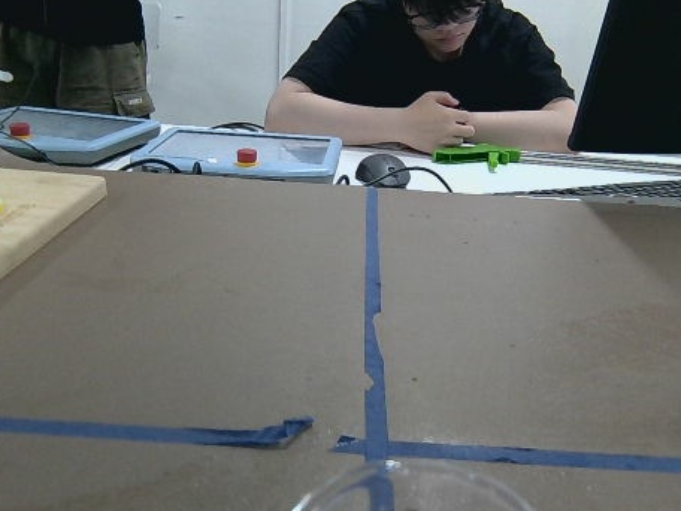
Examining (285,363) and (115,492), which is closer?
(115,492)

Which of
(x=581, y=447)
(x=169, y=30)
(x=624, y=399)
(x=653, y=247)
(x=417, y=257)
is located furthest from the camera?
(x=169, y=30)

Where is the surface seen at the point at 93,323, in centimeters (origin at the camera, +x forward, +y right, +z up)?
(39.5, -14.1, -3.9)

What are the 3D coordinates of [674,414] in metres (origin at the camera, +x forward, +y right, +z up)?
(0.343, 0.167, -0.080)

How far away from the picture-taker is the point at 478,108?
4.426 ft

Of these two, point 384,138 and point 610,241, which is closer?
point 610,241

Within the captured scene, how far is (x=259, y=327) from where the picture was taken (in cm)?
40.3

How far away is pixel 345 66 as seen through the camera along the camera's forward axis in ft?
4.261

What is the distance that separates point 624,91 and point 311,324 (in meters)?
0.465

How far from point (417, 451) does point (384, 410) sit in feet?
0.109

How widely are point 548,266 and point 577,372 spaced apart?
0.153m

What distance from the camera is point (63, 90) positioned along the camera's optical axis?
5.282 ft

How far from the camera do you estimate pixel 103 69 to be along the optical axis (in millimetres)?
1610

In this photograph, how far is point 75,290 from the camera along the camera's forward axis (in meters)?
0.433

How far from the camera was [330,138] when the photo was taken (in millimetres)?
1154

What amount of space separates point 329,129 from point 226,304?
0.827 m

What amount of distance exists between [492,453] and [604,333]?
15.1 centimetres

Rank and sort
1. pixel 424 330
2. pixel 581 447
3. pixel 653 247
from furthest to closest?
pixel 653 247, pixel 424 330, pixel 581 447

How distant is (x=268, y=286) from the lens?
0.455m

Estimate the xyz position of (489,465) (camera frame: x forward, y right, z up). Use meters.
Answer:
(0.300, 0.065, -0.091)

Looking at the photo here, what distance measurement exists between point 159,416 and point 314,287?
16.2cm

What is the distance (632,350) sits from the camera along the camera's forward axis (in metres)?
0.403

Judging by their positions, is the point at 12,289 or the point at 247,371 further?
the point at 12,289
